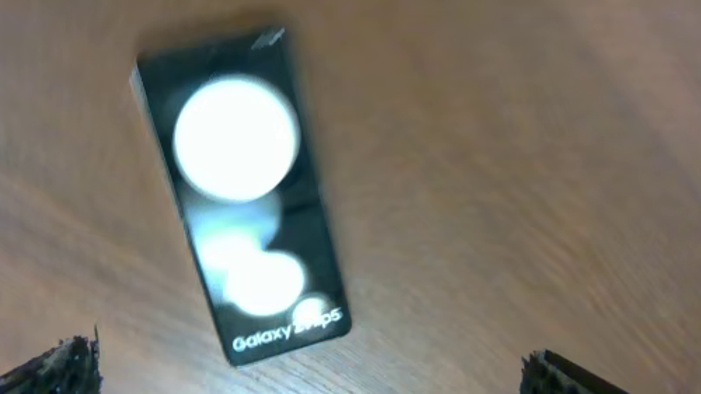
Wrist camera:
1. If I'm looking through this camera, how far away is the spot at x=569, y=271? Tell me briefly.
29.9 cm, roughly.
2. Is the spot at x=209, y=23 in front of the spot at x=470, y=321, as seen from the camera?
yep
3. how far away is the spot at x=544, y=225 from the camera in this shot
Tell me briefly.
Roughly 28.7 cm from the viewpoint.
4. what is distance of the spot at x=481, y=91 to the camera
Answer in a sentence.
That's 25.8 cm.
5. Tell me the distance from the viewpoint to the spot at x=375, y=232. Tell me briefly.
Depth: 25.6 cm.
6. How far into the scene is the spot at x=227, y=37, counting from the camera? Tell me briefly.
About 21.4 cm.
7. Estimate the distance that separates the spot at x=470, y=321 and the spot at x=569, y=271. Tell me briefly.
Somewhere around 7.4 cm.
